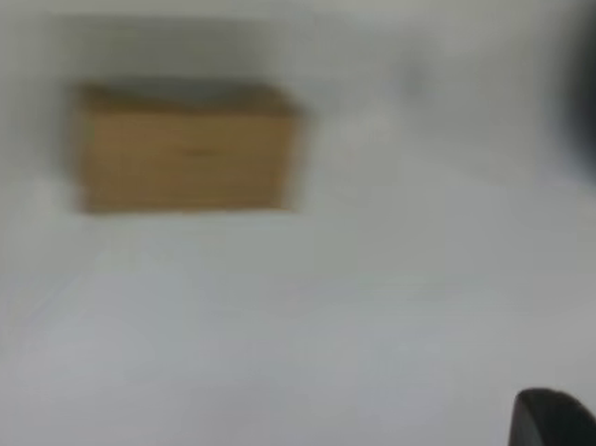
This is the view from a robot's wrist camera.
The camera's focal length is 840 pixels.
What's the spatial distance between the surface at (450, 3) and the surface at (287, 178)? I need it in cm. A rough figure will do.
roughly 8 cm
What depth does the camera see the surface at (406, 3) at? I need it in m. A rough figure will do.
About 0.26 m from the camera.
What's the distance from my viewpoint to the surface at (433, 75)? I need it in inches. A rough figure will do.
11 in.
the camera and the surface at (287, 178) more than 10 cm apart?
yes
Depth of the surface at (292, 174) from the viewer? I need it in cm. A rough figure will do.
Somewhere near 24 cm.
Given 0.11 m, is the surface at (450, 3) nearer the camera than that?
no
